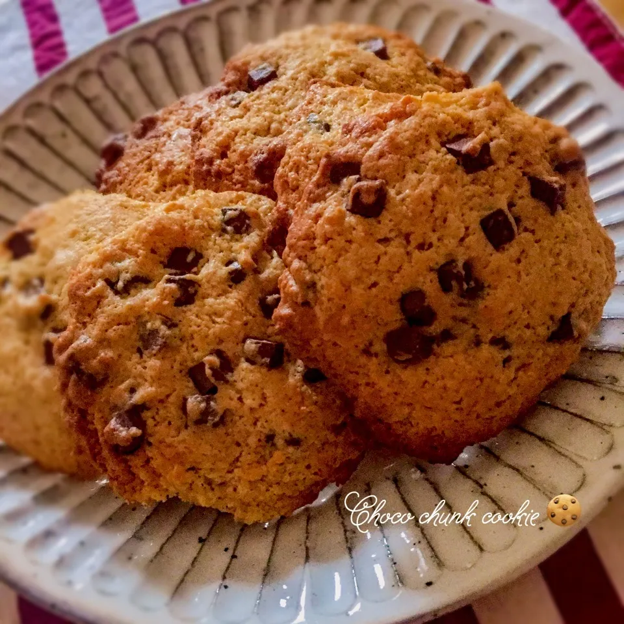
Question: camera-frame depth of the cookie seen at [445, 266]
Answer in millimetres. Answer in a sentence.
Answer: Relative to the camera, the cookie seen at [445, 266] sits at a depth of 204 millimetres.

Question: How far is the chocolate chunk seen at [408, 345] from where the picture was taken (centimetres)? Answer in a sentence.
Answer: The z-distance from the camera to the chocolate chunk seen at [408, 345] is 20.3 centimetres.

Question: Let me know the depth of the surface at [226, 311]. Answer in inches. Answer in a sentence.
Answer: Seen from the camera, the surface at [226, 311] lies at a depth of 8.6 inches.

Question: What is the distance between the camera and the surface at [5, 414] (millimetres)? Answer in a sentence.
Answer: The surface at [5, 414] has a depth from the camera of 229 millimetres.

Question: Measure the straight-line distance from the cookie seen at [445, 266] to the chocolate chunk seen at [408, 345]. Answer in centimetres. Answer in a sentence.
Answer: The real-world distance between the cookie seen at [445, 266] and the chocolate chunk seen at [408, 345] is approximately 1.8 centimetres.

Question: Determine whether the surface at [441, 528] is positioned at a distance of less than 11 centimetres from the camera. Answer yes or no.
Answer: no

